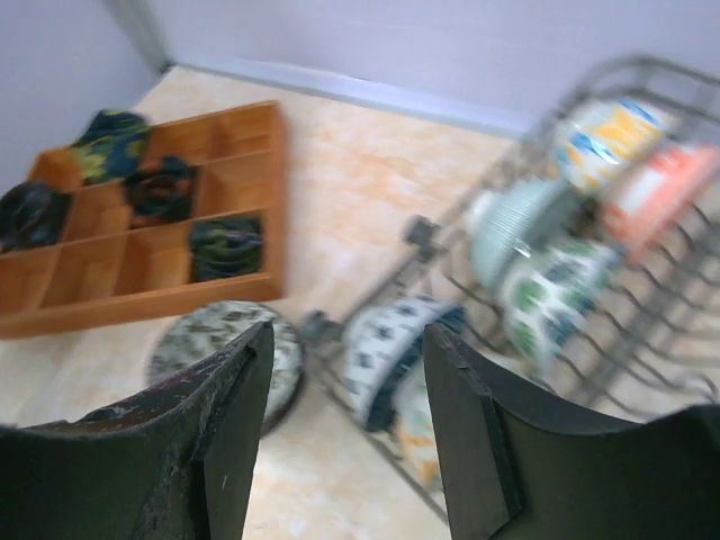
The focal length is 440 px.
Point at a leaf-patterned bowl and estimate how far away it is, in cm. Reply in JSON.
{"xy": [551, 287], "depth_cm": 29.6}
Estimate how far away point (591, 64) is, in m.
0.439
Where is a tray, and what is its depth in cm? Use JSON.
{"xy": [56, 297], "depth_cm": 48.1}
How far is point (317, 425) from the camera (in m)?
0.391
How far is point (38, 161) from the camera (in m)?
0.583
